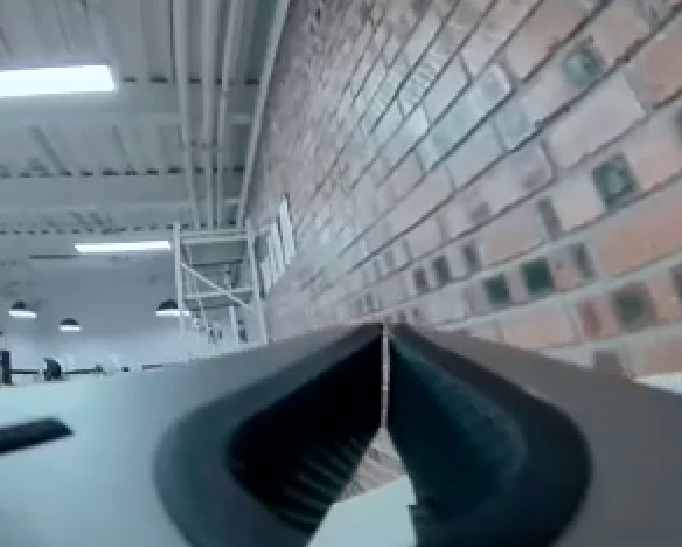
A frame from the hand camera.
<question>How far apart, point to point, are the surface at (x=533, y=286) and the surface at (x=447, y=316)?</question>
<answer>It comes to 21 cm.</answer>
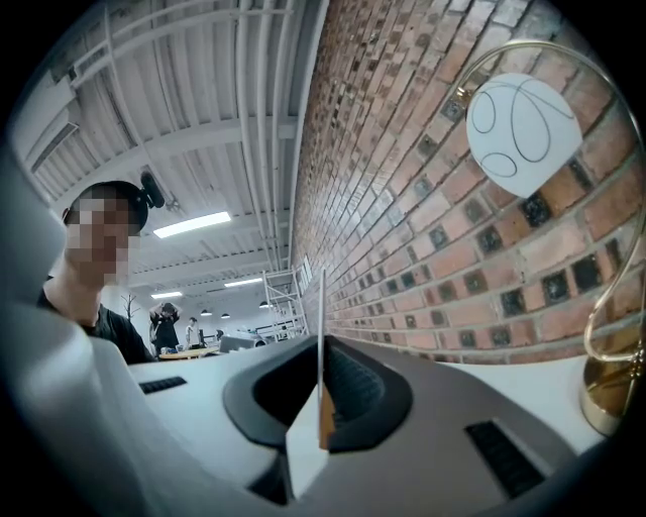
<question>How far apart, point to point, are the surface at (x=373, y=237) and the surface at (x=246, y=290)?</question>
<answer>It comes to 504 cm.</answer>
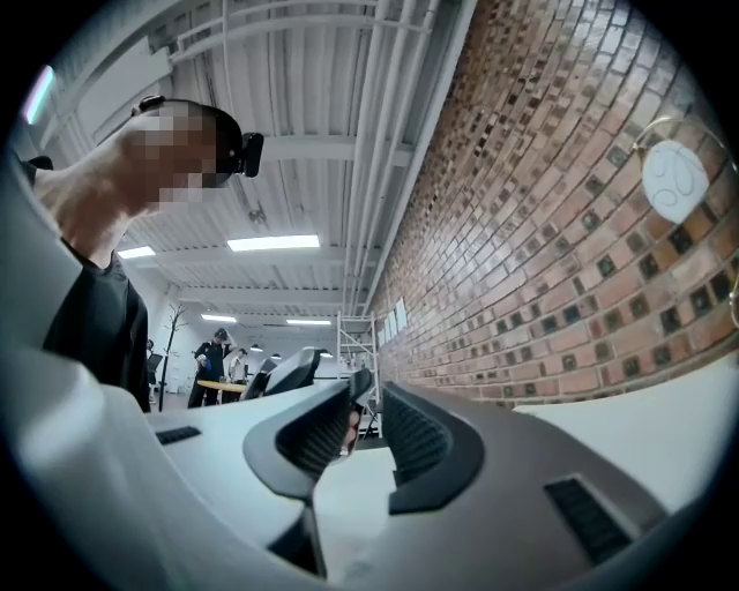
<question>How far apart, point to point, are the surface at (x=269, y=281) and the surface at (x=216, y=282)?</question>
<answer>It comes to 153 cm.</answer>
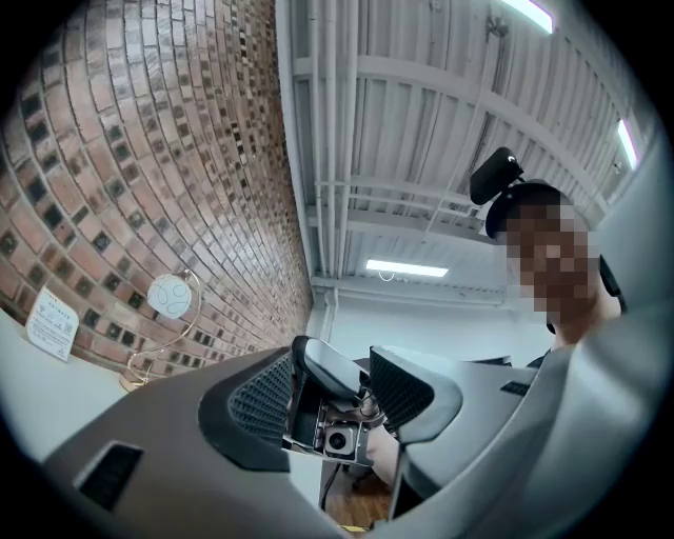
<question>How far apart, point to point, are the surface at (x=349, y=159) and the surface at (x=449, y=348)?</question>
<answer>It comes to 402 cm.</answer>
